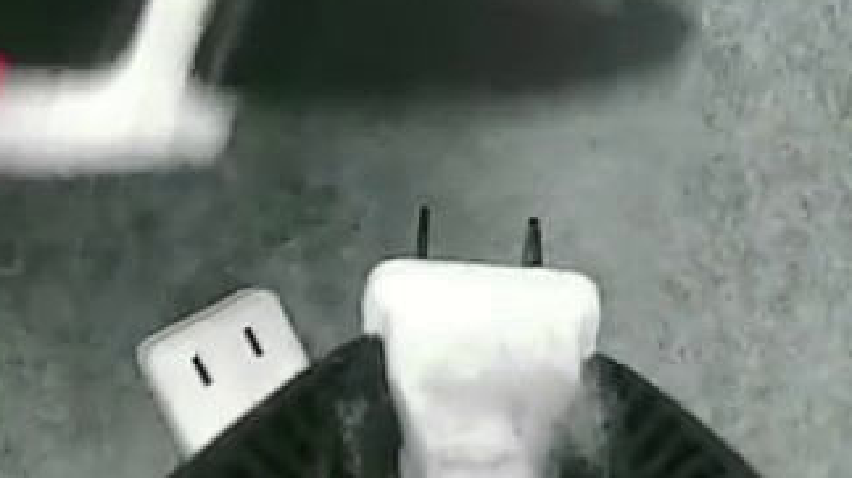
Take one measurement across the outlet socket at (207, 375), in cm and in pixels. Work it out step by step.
Physical size ≈ 3.4 cm
Edges: (155, 402), (294, 333)
Apparent size = √((294 - 155)² + (402 - 333)²) = 155 px
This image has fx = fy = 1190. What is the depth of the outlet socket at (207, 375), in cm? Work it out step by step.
Depth = focal length · physical size / apparent size = 1190 · 3.4 / 155 = 26.1 cm
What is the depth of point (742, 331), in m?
0.337
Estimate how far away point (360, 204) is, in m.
0.294
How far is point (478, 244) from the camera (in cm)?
30.6
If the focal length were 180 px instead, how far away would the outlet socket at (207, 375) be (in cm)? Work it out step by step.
Depth = focal length · physical size / apparent size = 180 · 3.4 / 155 = 3.9 cm
